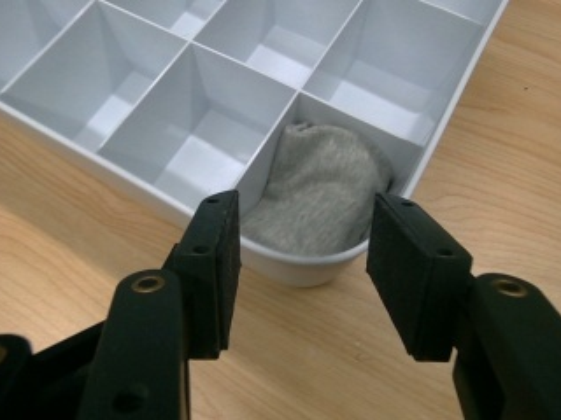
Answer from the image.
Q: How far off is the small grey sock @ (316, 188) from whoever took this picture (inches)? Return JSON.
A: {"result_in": 7}
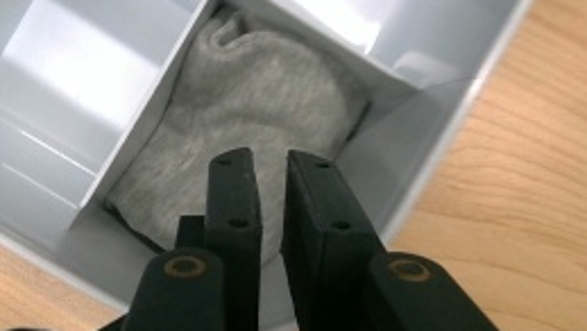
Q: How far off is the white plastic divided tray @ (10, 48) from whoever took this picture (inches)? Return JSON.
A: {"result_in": 6}
